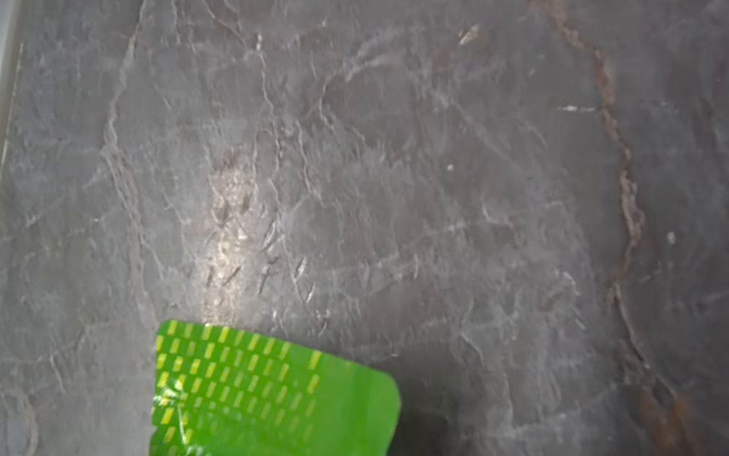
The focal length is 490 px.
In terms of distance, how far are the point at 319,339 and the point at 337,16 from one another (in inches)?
3.04

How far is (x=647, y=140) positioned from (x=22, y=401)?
0.16m

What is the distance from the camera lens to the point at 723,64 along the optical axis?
119 mm

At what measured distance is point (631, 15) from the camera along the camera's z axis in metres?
0.12

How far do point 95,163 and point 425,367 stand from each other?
9.9cm

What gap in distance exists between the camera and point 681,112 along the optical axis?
0.12 meters

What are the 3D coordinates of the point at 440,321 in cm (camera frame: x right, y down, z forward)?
(1.7, 2.0, 11.0)

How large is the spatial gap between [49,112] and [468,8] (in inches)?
4.52

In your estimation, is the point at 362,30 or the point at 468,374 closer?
the point at 468,374

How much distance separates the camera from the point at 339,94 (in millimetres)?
126

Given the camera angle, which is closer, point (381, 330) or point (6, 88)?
point (381, 330)

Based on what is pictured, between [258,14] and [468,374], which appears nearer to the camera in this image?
[468,374]

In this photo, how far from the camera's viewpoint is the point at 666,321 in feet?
0.35

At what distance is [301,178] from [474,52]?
1.99 inches

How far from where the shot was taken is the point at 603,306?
10.8 cm

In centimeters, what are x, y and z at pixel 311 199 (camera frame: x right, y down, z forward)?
(-1.3, -0.6, 12.0)

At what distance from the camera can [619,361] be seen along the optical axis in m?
0.10

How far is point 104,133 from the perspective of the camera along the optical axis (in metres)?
0.13

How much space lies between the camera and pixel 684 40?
122mm

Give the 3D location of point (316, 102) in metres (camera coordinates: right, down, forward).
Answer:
(-0.013, -0.029, 0.126)

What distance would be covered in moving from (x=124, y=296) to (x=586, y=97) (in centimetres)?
11.9
